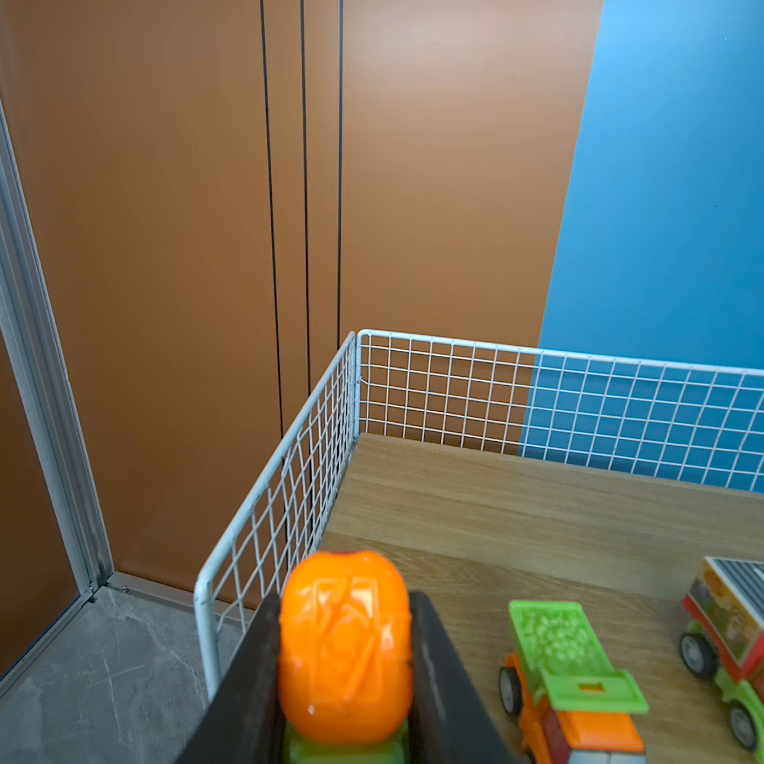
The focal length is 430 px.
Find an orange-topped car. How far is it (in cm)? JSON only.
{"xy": [571, 701], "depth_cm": 11.4}
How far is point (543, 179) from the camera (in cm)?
36.5
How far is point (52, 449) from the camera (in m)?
0.612
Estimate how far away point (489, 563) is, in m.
0.199
